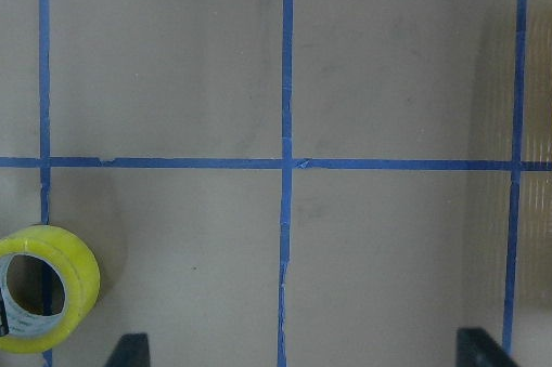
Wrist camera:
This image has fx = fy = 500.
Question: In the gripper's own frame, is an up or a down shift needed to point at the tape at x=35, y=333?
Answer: down

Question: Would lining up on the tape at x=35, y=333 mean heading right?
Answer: no

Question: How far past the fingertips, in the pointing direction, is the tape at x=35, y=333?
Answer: 299 millimeters

